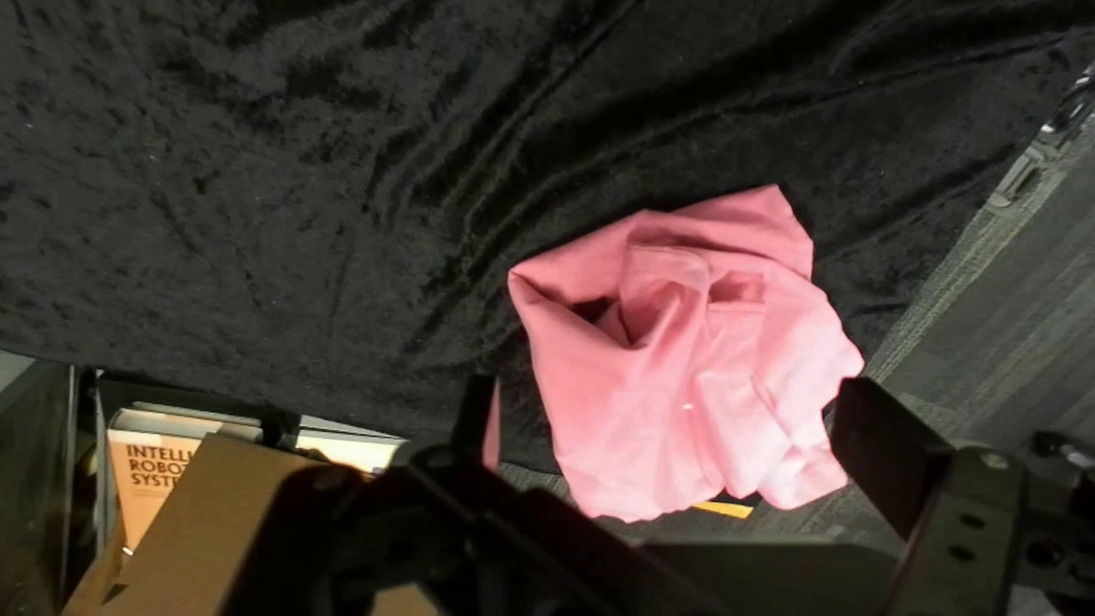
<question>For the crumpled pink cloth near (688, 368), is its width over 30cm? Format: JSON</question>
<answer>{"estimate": false}</answer>
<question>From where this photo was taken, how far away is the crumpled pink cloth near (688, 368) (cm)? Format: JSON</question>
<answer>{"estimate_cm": 31.4}</answer>
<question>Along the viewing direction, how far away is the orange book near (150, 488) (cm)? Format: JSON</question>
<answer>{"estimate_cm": 87.7}</answer>
